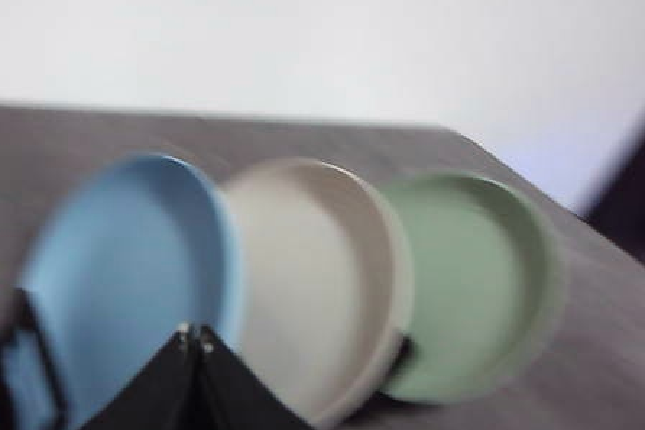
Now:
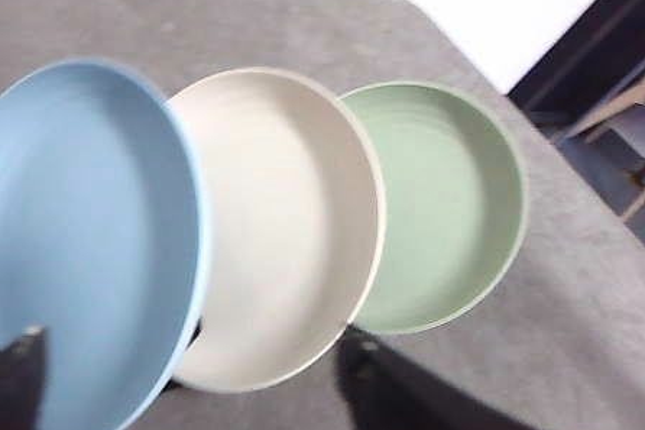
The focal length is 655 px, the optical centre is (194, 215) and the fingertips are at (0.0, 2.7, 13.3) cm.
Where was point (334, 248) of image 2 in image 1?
[368, 302]
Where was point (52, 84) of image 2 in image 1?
[112, 180]
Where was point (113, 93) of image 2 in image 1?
[162, 179]
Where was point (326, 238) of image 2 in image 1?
[359, 295]
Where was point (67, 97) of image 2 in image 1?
[124, 189]
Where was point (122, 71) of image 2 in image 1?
[168, 158]
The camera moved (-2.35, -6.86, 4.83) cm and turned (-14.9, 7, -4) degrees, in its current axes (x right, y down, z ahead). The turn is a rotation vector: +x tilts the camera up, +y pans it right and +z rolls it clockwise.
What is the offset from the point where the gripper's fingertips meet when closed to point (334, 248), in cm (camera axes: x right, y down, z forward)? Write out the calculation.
In image 1: (368, 302)
Lens distortion: small
Without the rotation = (368, 302) rotated by (14.9, -7, 4) degrees = (284, 139)
Shift in y = 139 - 248 = -109 px
Pixels from centre = 139 - 215 = -76 px
Depth = (focal length · move down - pixels from centre · move ahead) / shift = (655 · (-6.86) - (-76) · 4.83) / (-109) = (-4493.3 - (-367.08)) / (-109) = -4126.22 / (-109) = 37.9 cm
Right of the camera = (x - centre x) · depth / focal length = (334 - 194) · 37.9 / 655 = 8.1 cm
Down from the camera = (y - centre y) · depth / focal length = (248 - 215) · 37.9 / 655 = 1.9 cm
From the fingertips = (right, down, depth) - fingertips = (8.1, 1.9, 37.9) - (0.0, 2.7, 13.3) = (8.1, -0.8, 24.6) cm
Would the fingertips close on that exact spot? no
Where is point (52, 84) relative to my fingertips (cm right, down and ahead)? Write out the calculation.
In image 1: (112, 180)
Lens distortion: small
Without the rotation = (112, 180) rotated by (14.9, -7, 4) degrees = (31, -10)
Shift in y = -10 - 84 = -94 px
Pixels from centre = -10 - 215 = -225 px
Depth = (focal length · move down - pixels from centre · move ahead) / shift = (655 · (-6.86) - (-225) · 4.83) / (-94) = (-4493.3 - (-1086.75)) / (-94) = -3406.55 / (-94) = 36.2 cm
Right of the camera = (x - centre x) · depth / focal length = (52 - 194) · 36.2 / 655 = -7.8 cm
Down from the camera = (y - centre y) · depth / focal length = (84 - 215) · 36.2 / 655 = -7.2 cm
From the fingertips = (right, down, depth) - fingertips = (-7.8, -7.2, 36.2) - (0.0, 2.7, 13.3) = (-7.8, -9.9, 22.9) cm
Would the fingertips close on that exact spot? no
